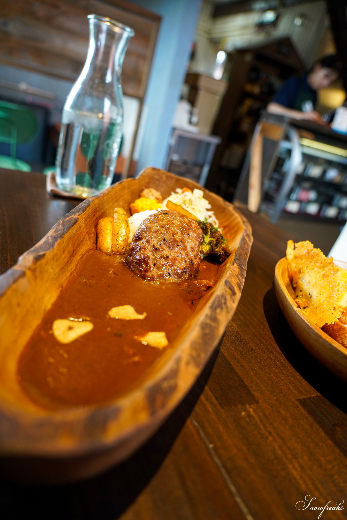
In camera coordinates, the glass water carafe has a depth of 555 mm.
Comparing the hamburger steak patty with the grilled broccoli floret, the nearer to the camera is the hamburger steak patty.
In the real scene, the hamburger steak patty seen at x=166, y=247 and the glass water carafe seen at x=95, y=113 are separated by 303 mm, point to point.
The nearer to the camera, of the spot at pixel x=47, y=428 and the spot at pixel x=156, y=246, is the spot at pixel x=47, y=428.
The camera is separated from the spot at pixel x=89, y=352 by 246 mm.
